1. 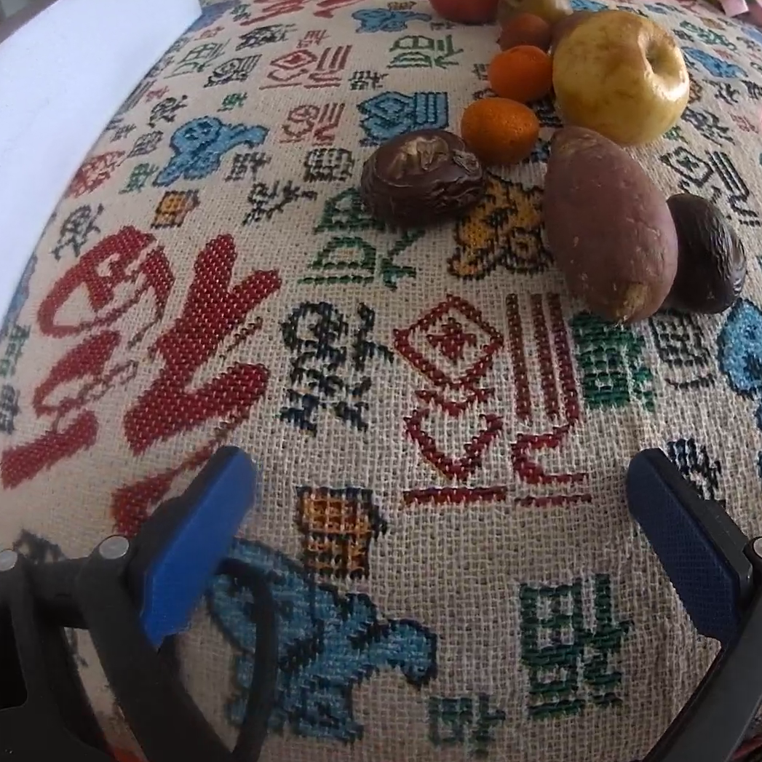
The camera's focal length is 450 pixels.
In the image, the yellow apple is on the right.
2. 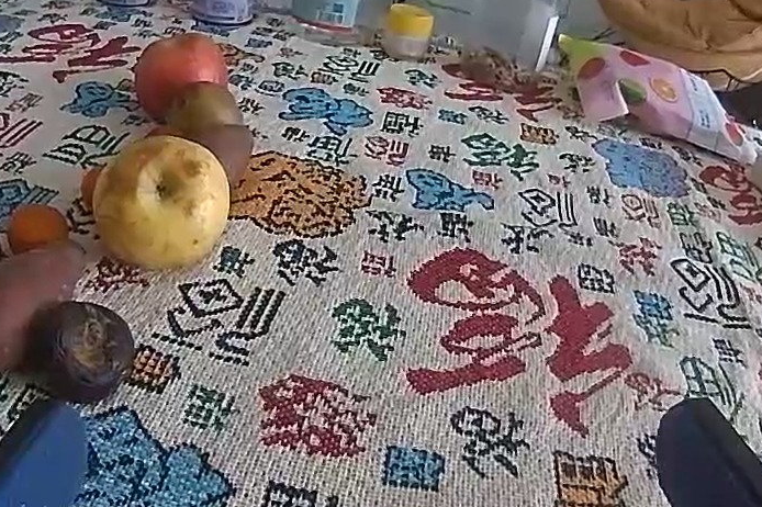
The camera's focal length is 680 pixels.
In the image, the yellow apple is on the left.
